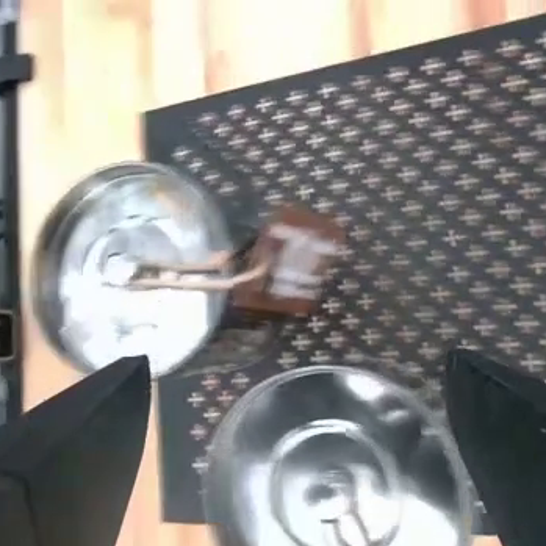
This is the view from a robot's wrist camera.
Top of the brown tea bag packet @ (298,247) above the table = 223 mm
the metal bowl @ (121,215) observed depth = 180 mm
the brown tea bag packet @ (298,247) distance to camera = 172 mm
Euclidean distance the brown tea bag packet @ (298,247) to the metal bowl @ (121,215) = 64 mm
